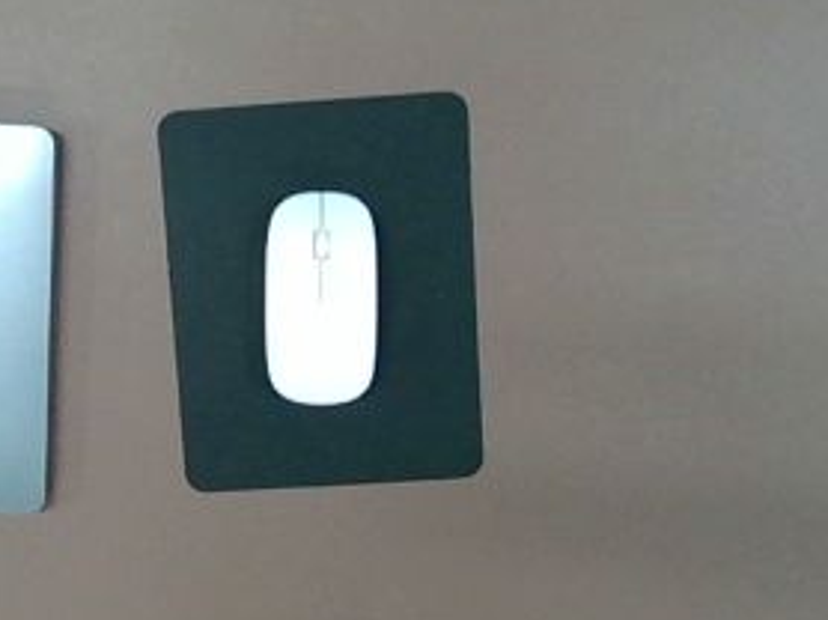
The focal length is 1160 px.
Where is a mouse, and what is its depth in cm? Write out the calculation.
Position in the image: (317, 269)
Edge pixels: (321, 192), (321, 403)
Size in the image = 403 − 192 = 211 px
Actual size ≈ 11.2 cm
Distance = focal length × actual size / size in the image = 1160 × 11.2 / 211 = 61.6 cm
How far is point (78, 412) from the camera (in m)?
0.640
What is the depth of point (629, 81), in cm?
60.4
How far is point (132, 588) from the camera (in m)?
0.654
